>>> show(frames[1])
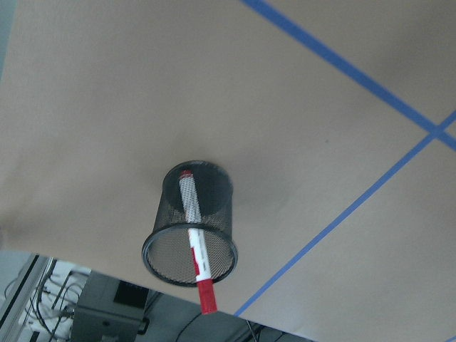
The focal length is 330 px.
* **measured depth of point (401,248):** 18.3 in
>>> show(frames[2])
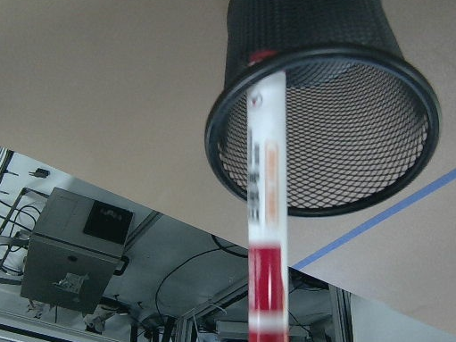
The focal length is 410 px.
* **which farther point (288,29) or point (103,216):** point (103,216)
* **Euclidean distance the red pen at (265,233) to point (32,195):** 64.6 in
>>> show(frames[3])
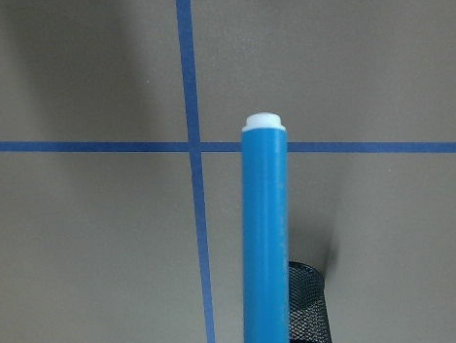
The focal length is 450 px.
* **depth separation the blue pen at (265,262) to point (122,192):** 11.3 in
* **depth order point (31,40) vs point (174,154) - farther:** point (174,154)
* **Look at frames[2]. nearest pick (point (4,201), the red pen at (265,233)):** the red pen at (265,233)
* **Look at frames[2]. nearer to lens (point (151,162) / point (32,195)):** point (151,162)
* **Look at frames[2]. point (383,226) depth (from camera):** 14.9 in
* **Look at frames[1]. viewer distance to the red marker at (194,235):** 12.3 in
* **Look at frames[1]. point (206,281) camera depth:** 12.4 in
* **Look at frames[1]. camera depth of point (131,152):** 14.3 in
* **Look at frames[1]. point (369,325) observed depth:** 23.4 in
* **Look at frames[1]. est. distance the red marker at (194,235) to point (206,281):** 1.7 in
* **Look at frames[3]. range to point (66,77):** 13.6 in
